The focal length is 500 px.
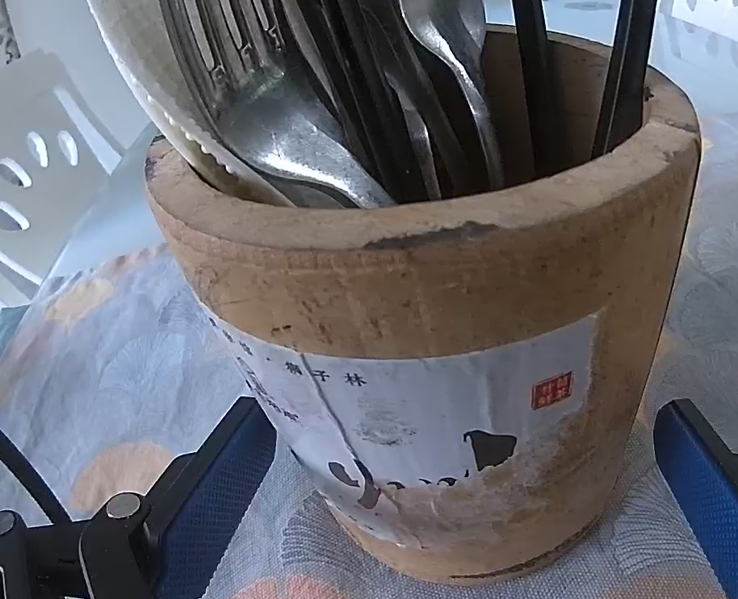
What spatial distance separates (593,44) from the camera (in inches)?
3.37

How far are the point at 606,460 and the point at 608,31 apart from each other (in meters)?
0.633

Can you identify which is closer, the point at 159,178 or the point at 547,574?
the point at 159,178

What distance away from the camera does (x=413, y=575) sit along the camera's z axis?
125 mm

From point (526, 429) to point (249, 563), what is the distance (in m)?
0.117

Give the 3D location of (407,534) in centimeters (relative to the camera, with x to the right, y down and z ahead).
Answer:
(0.7, 5.1, 9.9)

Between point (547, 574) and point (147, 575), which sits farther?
point (547, 574)

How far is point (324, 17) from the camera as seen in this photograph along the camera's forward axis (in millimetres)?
77

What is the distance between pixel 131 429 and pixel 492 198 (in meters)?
0.198

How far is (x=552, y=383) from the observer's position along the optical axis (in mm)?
62

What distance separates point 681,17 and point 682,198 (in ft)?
2.865

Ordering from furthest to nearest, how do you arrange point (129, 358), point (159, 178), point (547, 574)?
point (129, 358)
point (547, 574)
point (159, 178)

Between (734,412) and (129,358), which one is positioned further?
(129,358)

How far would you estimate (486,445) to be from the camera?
0.069m

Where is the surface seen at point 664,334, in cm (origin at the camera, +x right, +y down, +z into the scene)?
(11.2, 1.5, 16.6)

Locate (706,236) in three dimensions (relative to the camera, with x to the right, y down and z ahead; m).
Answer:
(0.162, -0.029, 0.198)

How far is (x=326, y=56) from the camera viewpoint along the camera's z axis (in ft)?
0.258

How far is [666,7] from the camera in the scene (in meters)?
0.648

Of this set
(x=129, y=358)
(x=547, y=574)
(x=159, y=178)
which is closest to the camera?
(x=159, y=178)

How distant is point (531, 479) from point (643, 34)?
0.258 feet

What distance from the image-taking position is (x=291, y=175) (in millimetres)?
71

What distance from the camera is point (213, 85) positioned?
0.065 m

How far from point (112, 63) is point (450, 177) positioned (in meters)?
0.757
